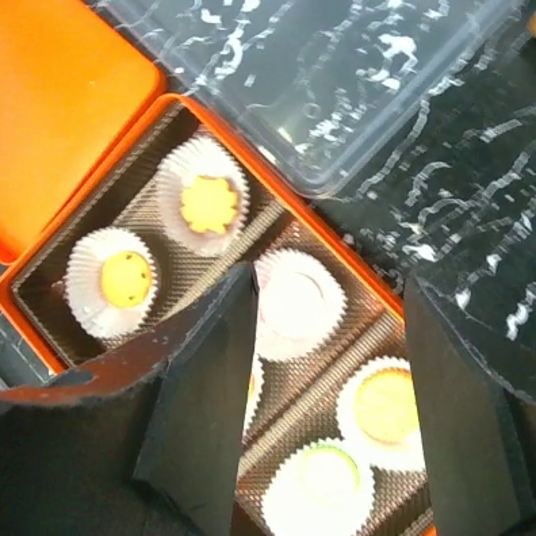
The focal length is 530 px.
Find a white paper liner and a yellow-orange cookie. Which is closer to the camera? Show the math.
White paper liner: at (103, 320), depth ≈ 39.4 cm
Yellow-orange cookie: at (386, 413), depth ≈ 35.0 cm
Comparison: 35.0 < 39.4
Closer: yellow-orange cookie
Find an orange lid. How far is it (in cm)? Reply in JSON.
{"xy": [16, 85], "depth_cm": 44.0}
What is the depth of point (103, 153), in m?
0.42
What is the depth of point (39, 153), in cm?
43.3
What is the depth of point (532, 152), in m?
0.37
